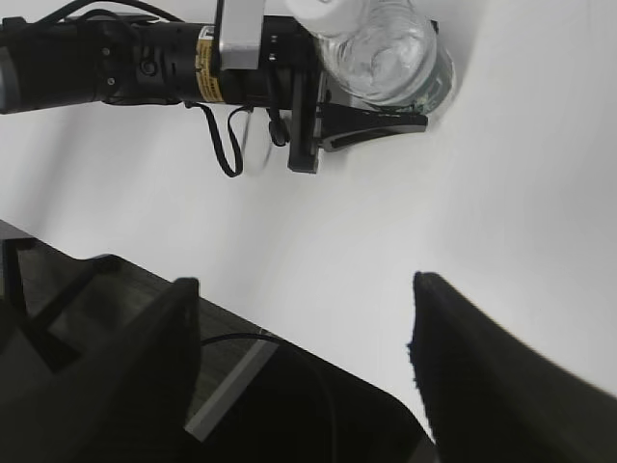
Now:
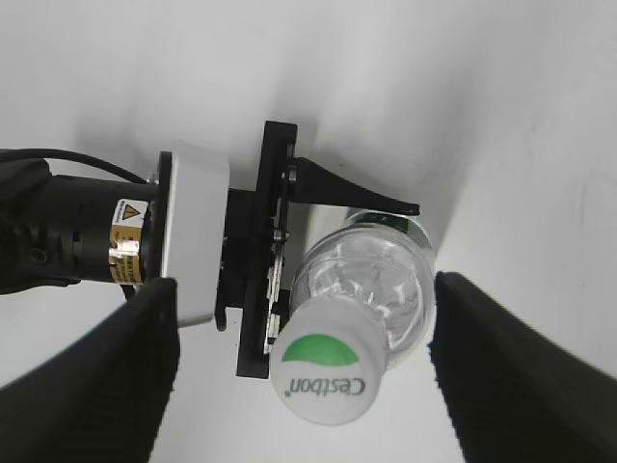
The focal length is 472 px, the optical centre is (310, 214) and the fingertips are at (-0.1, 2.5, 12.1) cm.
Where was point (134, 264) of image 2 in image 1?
[215, 83]
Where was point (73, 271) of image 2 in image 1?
[171, 82]
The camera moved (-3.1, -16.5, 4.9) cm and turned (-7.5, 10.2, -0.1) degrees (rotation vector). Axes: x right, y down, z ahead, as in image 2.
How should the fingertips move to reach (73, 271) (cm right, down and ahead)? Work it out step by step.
Match in image 1: (171, 82)
Lens distortion: small
Corrected for the turn = (171, 82) rotated by (7.5, -10.2, 0.1) degrees = (64, -1)
Disparity in y = -1 - 271 = -272 px
Pixels from centre = -1 - 214 = -215 px
Depth = (focal length · move down - pixels from centre · move ahead) / disparity = (472 · (-16.5) - (-215) · 4.9) / (-272) = (-7788 - (-1053.5)) / (-272) = -6734.5 / (-272) = 24.8 cm
Right of the camera ≈ -12.3 cm
Down from the camera ≈ 3.0 cm
From the fingertips = (right, down, depth) - fingertips = (-12.3, 3.0, 24.8) - (-0.1, 2.5, 12.1) = (-12.2, 0.5, 12.7) cm
Between the fingers? no
